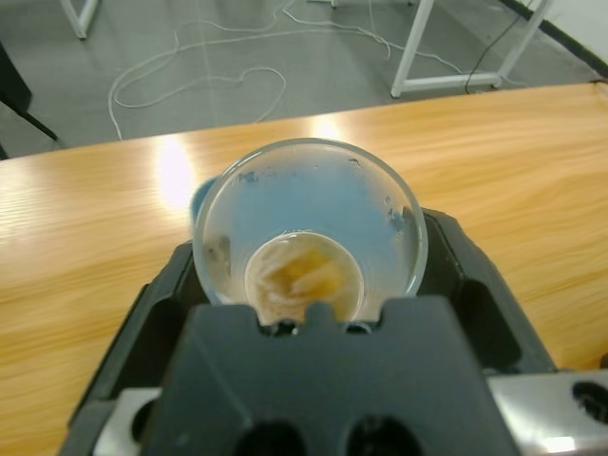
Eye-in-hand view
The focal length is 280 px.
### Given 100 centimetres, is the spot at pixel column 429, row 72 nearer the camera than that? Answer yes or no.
No.

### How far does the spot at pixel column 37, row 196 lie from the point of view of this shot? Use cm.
25.4 centimetres.

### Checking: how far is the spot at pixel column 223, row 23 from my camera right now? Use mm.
1957 millimetres.

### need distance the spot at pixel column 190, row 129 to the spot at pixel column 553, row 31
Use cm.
280.6 centimetres.

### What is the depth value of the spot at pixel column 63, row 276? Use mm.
218 millimetres.

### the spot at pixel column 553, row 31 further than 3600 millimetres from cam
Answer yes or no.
No.

